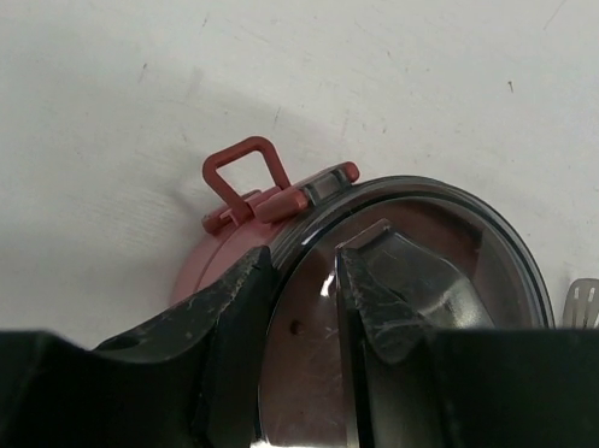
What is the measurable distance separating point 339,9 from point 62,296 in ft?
0.866

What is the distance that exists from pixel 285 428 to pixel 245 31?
24.6 cm

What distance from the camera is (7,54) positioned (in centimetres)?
25.9

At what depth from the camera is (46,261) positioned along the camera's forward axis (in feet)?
0.864

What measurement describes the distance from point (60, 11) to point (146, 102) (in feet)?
0.223

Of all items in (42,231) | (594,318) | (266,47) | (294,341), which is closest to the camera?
(294,341)

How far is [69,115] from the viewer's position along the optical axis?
270 mm

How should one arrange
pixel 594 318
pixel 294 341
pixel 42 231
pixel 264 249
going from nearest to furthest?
pixel 264 249 → pixel 294 341 → pixel 42 231 → pixel 594 318

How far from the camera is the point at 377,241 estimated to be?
175 millimetres

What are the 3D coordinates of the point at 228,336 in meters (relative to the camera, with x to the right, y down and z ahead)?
(-0.013, 0.021, 0.089)

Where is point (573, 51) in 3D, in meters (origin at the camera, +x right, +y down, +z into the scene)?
(0.262, -0.166, 0.432)

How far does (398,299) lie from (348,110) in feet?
0.845

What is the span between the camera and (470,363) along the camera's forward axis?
3.3cm

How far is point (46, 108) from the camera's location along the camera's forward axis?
0.265 metres

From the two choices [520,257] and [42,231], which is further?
[42,231]

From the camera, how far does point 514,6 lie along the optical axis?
0.405 meters

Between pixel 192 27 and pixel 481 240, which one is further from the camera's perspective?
pixel 192 27

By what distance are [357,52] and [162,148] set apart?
0.159 metres

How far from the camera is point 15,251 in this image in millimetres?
258

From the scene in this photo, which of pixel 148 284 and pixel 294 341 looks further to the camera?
pixel 148 284

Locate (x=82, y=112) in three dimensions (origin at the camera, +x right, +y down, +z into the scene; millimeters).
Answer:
(-124, -64, 272)

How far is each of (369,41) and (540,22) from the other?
0.624 feet

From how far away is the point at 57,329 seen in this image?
10.40 inches
